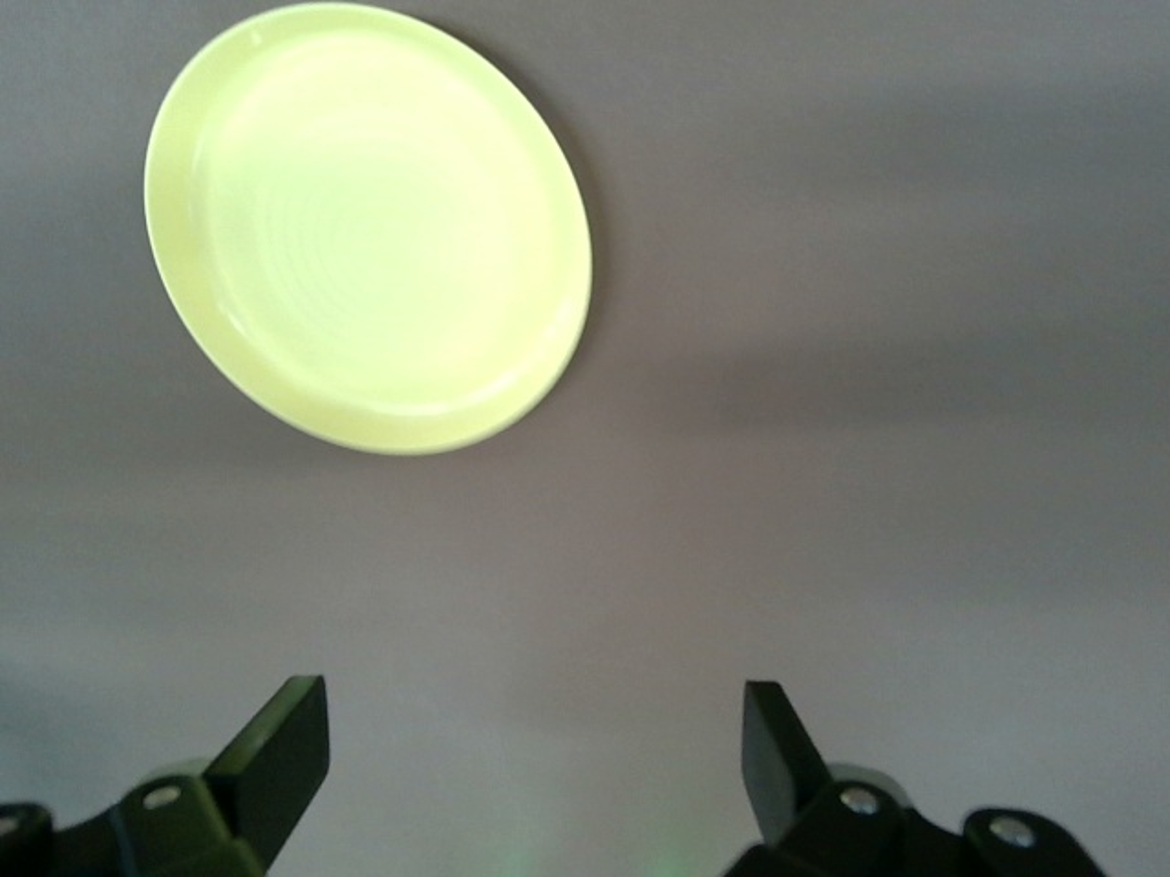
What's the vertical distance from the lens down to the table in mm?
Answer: ~303 millimetres
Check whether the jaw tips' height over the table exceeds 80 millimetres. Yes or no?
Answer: yes
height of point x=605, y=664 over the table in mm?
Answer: ~0 millimetres
